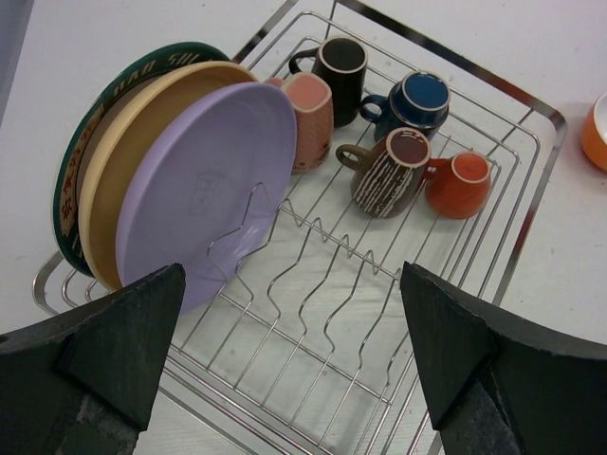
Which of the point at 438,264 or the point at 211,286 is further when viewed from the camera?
the point at 438,264

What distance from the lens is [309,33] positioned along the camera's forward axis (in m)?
0.503

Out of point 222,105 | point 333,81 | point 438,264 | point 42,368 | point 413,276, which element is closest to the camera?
point 42,368

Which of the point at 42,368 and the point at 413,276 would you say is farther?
the point at 413,276

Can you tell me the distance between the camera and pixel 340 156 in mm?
393

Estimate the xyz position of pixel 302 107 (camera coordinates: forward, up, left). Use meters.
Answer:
(0.325, 0.108, 0.007)

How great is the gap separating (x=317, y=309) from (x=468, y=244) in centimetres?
19.1

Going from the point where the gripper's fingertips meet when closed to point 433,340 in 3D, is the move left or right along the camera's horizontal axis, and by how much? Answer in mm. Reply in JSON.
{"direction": "right", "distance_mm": 46}

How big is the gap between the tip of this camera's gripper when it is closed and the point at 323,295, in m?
0.243

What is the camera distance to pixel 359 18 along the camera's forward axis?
521 millimetres

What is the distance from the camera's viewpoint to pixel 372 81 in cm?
48.6

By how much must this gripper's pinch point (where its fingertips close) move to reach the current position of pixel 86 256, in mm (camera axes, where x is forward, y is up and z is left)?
(76, 9, 128)

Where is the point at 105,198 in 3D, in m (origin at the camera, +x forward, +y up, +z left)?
(0.219, 0.019, 0.122)

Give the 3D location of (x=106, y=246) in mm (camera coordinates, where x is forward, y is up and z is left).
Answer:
(234, -10, 129)

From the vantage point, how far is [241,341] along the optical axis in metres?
0.363

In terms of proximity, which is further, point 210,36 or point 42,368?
point 210,36

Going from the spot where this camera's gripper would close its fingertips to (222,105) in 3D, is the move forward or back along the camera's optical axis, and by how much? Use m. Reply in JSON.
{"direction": "forward", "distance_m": 0.090}

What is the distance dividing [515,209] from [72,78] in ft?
1.829

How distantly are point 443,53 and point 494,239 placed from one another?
8.44 inches

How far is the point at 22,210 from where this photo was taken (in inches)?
15.08

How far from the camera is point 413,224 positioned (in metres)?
0.424

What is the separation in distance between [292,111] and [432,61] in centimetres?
31.0

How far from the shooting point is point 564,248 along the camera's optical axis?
0.435m

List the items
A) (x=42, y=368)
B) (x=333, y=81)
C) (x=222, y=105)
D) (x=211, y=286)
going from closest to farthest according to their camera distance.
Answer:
(x=42, y=368)
(x=222, y=105)
(x=211, y=286)
(x=333, y=81)

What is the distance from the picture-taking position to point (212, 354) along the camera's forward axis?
14.04 inches

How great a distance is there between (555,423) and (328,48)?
1.222 ft

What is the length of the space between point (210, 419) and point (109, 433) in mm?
277
